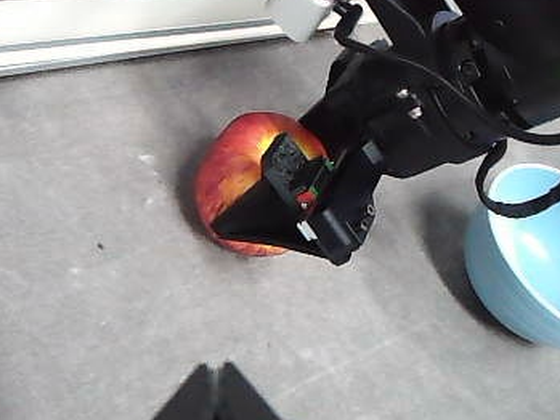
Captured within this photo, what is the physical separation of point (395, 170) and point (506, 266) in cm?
10.8

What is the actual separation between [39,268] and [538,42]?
245mm

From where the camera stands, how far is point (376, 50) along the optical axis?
1.088 feet

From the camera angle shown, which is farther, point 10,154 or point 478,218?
point 478,218

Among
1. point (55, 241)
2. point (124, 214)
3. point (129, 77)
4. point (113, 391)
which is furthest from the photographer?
point (129, 77)

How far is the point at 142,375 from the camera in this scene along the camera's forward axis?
345mm

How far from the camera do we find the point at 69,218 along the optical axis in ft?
1.23

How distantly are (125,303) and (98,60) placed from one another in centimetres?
15.5

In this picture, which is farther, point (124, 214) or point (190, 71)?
point (190, 71)

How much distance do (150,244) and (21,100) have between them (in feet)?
0.37

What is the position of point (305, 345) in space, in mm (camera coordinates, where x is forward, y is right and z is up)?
(398, 14, -74)

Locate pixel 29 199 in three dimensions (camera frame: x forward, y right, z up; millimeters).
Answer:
(371, -130, 5)

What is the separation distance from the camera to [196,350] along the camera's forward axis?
366mm

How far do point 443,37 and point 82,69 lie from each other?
0.23 metres

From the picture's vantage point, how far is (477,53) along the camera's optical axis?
30.9 centimetres

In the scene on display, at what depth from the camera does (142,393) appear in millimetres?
341

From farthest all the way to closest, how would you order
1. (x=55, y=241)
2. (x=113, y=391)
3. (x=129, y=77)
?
(x=129, y=77) > (x=55, y=241) > (x=113, y=391)

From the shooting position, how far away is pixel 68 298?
1.149 ft

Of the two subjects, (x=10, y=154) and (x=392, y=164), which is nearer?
(x=392, y=164)

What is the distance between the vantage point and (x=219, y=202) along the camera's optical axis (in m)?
0.38

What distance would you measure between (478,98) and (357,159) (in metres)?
0.06

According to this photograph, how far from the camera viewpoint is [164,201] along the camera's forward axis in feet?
1.34

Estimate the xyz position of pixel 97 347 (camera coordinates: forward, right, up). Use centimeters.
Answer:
(34.4, -8.8, -6.6)
